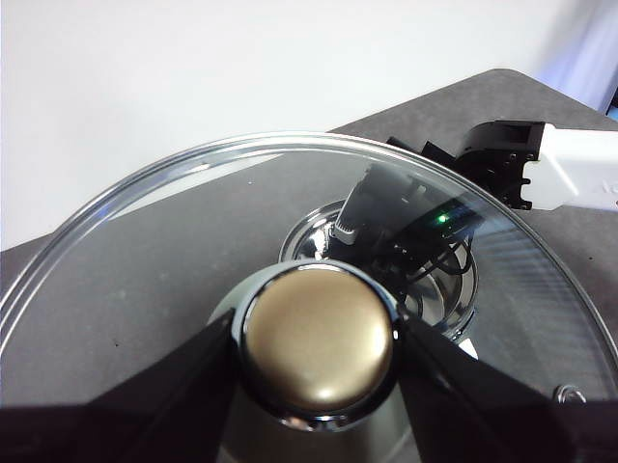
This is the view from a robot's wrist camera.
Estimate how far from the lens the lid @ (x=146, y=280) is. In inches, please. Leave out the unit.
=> 27.9
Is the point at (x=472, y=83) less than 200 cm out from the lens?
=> yes
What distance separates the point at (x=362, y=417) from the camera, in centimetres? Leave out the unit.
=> 9.8
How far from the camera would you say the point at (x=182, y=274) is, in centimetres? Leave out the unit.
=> 71.4
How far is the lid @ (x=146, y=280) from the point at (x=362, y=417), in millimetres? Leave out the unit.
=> 674
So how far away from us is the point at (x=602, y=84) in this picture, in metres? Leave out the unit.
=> 1.509
